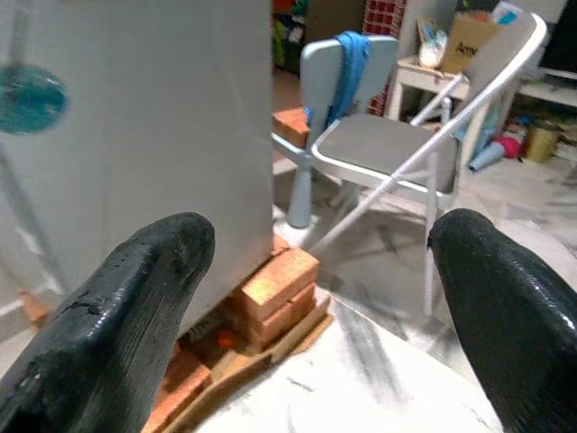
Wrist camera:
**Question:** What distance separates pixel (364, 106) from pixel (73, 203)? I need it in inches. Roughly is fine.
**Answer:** Roughly 40 in.

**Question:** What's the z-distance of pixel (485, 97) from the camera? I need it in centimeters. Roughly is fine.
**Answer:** I'd say 69 cm.

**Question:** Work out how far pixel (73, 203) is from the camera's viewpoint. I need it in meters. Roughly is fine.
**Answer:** Looks like 0.45 m.

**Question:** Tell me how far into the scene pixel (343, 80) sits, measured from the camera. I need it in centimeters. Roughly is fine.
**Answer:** It's about 107 cm away.

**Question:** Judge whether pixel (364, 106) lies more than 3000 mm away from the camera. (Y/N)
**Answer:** N

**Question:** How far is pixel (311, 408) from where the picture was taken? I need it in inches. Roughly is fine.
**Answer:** It's roughly 33 in from the lens.

